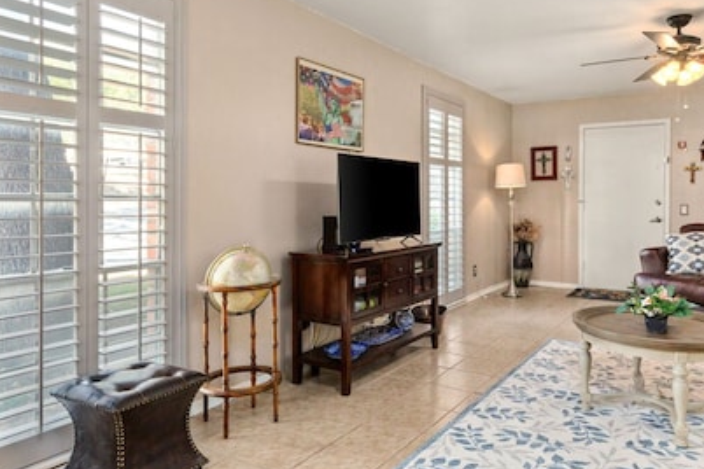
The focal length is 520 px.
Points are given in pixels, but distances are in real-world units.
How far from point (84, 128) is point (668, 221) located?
607cm

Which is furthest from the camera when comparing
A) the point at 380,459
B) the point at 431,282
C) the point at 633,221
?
the point at 633,221

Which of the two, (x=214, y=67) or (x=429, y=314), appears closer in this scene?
(x=214, y=67)

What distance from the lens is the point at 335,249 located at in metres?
3.54

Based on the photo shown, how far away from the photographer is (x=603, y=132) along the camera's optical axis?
246 inches

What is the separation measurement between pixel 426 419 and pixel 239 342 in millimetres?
1227

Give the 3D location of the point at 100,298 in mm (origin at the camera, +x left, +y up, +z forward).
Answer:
(1157, -290, 2582)

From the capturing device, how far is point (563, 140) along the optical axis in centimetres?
657

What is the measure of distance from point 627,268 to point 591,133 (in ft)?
5.84

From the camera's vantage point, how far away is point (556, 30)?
386cm

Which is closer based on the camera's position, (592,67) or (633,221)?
(592,67)

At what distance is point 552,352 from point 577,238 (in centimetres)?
303

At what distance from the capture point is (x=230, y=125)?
315 centimetres

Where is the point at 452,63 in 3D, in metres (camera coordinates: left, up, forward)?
(-1.01, 1.70, 4.98)

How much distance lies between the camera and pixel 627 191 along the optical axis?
6.12 metres

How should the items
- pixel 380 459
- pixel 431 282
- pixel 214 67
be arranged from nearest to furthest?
pixel 380 459 → pixel 214 67 → pixel 431 282

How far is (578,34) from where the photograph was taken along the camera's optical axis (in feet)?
12.8

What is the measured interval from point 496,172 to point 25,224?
5.15m

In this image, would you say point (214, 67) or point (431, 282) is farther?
point (431, 282)

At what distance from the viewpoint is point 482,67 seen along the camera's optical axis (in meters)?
5.07

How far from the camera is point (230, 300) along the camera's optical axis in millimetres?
2840

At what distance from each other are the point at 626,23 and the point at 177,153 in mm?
3269

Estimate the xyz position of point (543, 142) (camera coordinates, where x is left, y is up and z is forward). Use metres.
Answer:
(-2.62, 1.25, 6.72)
